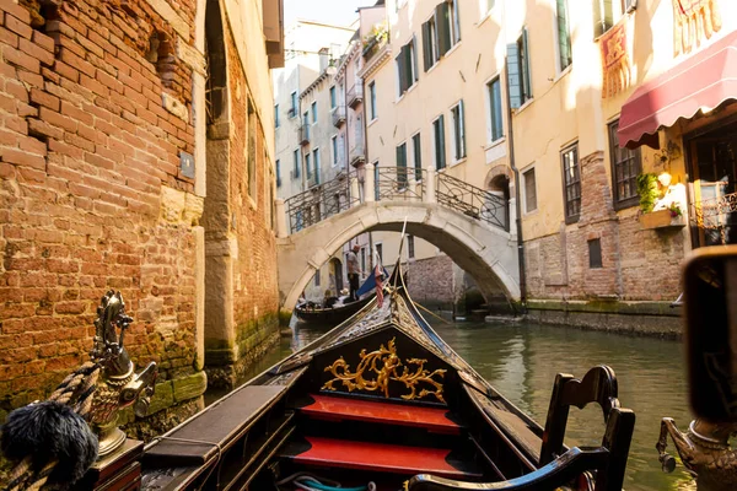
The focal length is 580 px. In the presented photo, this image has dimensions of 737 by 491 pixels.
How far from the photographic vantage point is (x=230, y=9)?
14.4 feet

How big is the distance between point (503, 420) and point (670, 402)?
235 cm

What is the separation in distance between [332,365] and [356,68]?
15200 millimetres

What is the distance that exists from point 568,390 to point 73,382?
3.14 feet

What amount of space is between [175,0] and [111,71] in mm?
830

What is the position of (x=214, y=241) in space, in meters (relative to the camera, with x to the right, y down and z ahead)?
(-1.09, -0.03, 4.15)

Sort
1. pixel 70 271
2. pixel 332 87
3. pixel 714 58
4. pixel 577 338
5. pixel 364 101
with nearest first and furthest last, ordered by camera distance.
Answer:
pixel 70 271
pixel 714 58
pixel 577 338
pixel 364 101
pixel 332 87

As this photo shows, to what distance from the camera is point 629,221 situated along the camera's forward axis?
21.2ft

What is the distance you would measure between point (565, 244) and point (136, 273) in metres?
6.35

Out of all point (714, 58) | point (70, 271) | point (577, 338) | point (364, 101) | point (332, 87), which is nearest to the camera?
point (70, 271)

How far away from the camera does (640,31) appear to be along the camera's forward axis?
607 centimetres

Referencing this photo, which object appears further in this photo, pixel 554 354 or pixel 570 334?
pixel 570 334

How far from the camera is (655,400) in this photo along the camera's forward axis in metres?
3.66

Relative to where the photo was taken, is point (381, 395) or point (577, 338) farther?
point (577, 338)

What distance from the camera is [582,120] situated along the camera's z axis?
728cm

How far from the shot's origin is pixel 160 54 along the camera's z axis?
2943 millimetres

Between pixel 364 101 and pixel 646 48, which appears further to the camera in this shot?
pixel 364 101

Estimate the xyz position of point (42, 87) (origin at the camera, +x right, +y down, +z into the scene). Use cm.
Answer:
(-109, -53, 196)

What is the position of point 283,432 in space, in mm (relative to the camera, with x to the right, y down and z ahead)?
(-293, 643, 2006)

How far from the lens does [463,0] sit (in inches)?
419

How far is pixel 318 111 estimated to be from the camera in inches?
790

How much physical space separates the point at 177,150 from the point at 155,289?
73 centimetres

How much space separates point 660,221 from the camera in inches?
224
